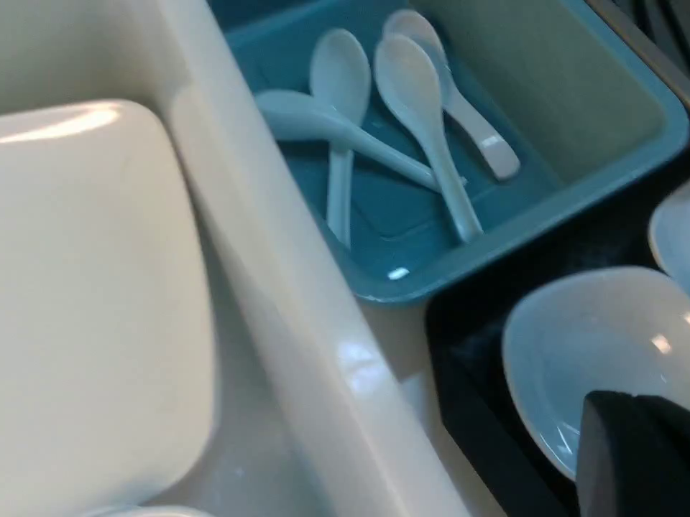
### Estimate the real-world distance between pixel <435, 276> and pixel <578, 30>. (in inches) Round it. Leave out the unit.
8

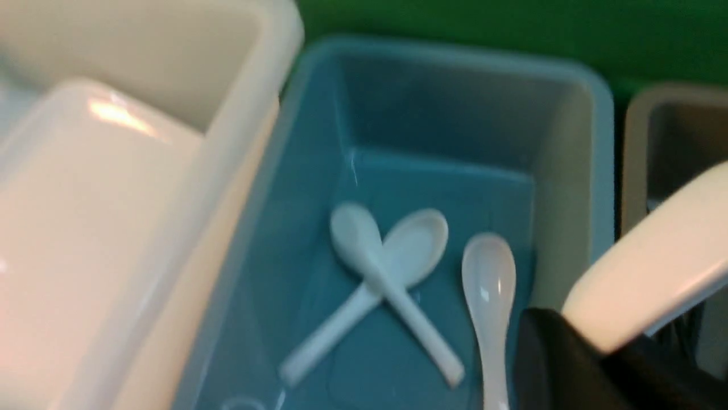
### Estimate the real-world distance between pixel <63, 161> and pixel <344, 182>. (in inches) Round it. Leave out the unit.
9

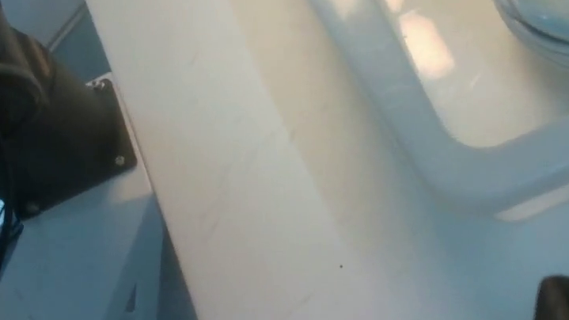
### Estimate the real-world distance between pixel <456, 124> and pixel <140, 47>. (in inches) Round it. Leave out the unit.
10

